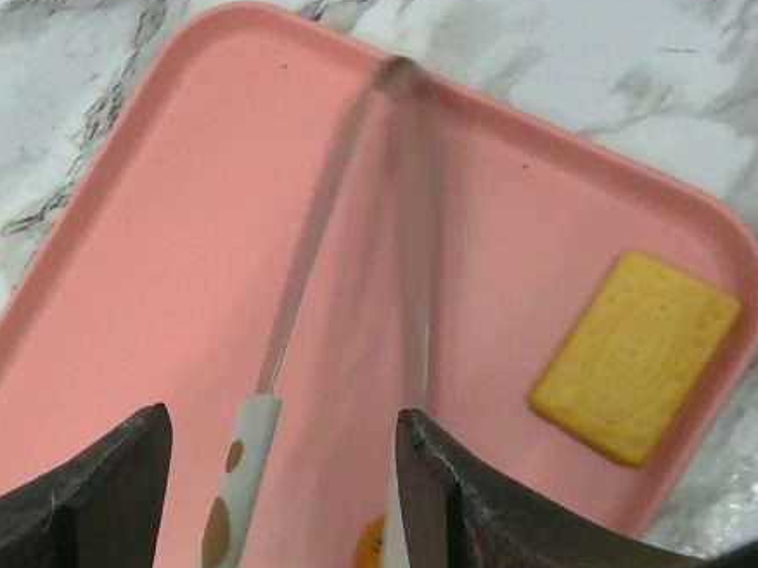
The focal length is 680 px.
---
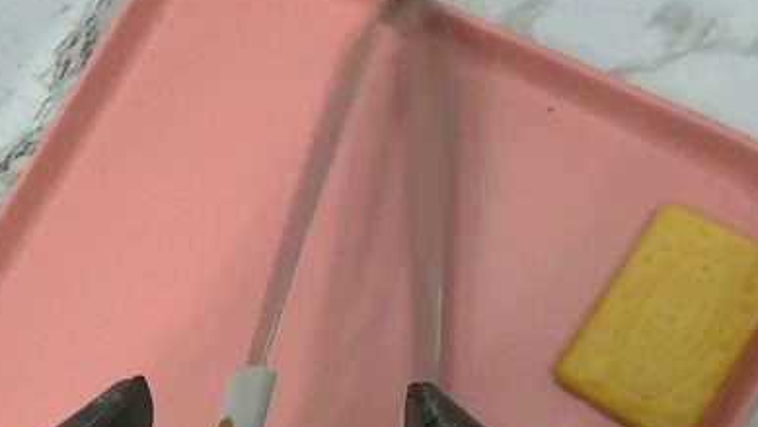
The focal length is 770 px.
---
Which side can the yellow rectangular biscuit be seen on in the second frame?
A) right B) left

A

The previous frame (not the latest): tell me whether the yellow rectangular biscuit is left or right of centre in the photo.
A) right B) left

A

